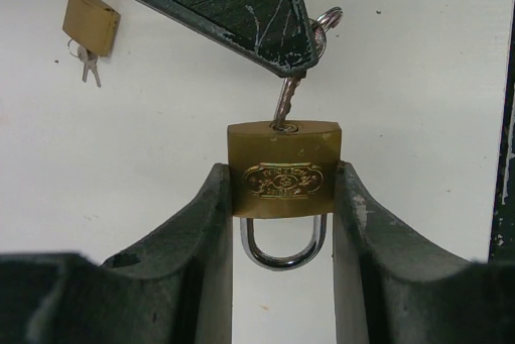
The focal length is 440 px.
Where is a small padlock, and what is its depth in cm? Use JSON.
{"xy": [284, 155], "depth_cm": 13.7}
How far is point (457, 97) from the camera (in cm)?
32.7
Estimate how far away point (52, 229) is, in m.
0.589
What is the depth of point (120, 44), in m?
0.466
